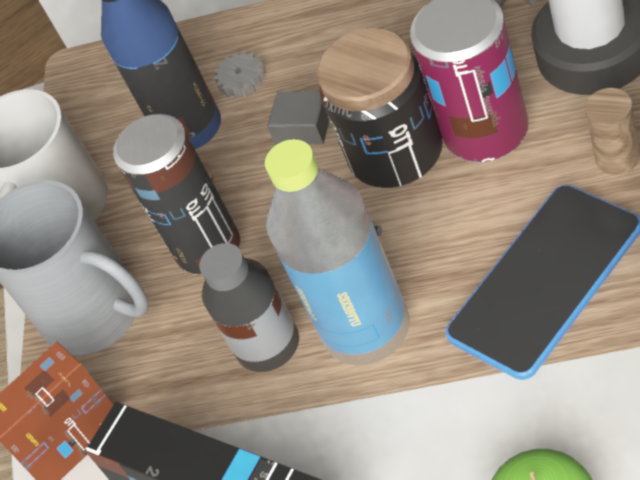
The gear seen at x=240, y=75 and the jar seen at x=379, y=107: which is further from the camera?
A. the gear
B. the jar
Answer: A
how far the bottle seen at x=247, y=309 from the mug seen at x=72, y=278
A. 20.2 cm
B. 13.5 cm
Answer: B
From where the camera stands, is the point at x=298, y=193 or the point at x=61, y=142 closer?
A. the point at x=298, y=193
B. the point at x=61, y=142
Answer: A
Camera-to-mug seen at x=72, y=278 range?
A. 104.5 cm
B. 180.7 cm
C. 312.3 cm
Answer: A
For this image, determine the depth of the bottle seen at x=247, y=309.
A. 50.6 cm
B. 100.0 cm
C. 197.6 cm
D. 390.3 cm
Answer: B
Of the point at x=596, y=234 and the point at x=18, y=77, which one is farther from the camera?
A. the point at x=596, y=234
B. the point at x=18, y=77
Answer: B
